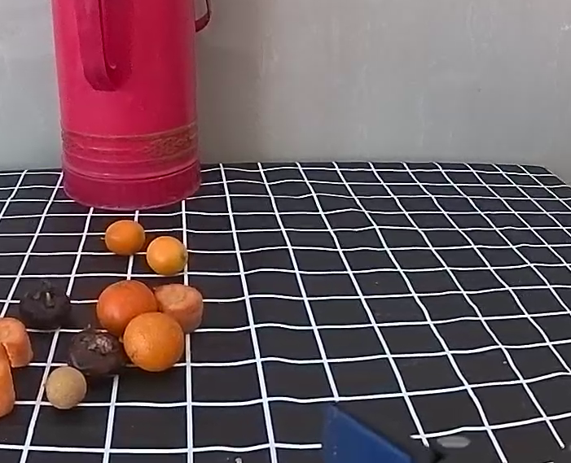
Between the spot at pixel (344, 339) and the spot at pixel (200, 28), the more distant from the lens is the spot at pixel (200, 28).
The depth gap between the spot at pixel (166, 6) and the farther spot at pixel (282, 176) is 6 in.
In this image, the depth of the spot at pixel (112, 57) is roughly 20 in.
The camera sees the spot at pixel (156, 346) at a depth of 14 in.
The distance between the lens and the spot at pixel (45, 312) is 15 in.
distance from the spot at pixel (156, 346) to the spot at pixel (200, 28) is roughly 16 in
